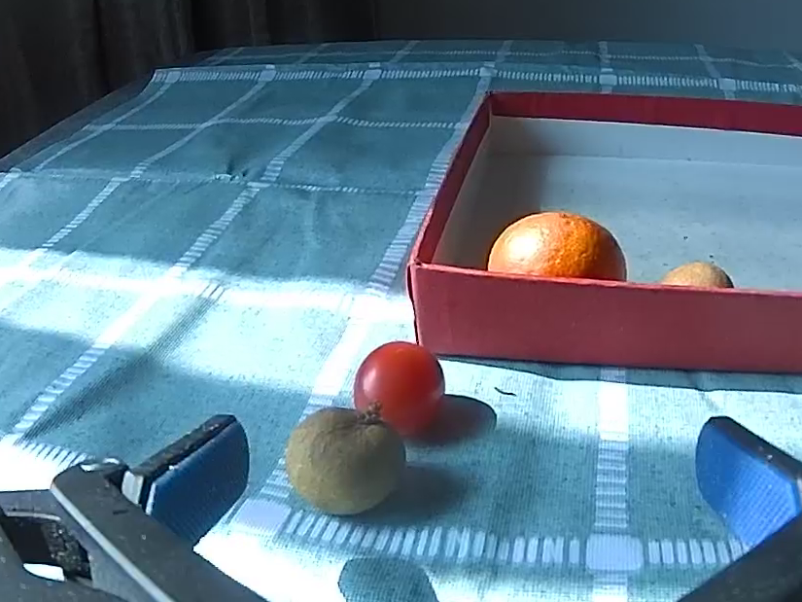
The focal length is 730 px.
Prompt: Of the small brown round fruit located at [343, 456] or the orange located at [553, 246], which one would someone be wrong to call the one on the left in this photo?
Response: the orange

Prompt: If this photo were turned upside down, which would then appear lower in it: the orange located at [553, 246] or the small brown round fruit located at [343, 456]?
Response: the orange

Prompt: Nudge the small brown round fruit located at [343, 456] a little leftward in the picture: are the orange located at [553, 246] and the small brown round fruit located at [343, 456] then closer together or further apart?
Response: further apart

